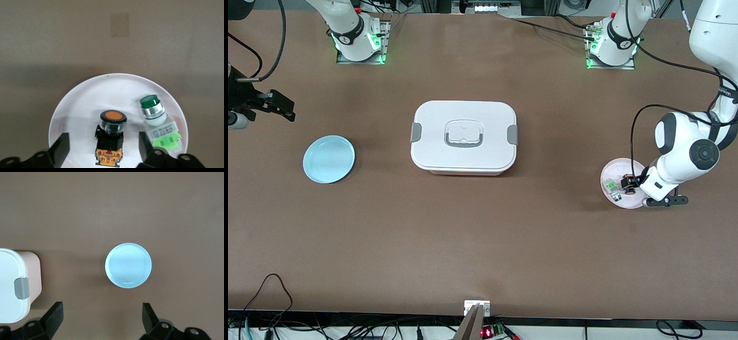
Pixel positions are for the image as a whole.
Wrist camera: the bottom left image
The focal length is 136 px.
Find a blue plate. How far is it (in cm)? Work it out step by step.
Location: (128, 265)
Edges: (105, 265), (151, 265)
Size in pixels = 151 - 105 = 46 px
Physical size ≈ 18.4 cm
Distance from the camera = focal length · physical size / size in pixels = 136 · 18.4 / 46 = 54.4 cm
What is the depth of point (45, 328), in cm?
11.3
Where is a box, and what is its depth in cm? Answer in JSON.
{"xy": [14, 287], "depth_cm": 40.0}
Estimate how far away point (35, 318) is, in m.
0.584
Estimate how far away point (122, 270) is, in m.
0.551
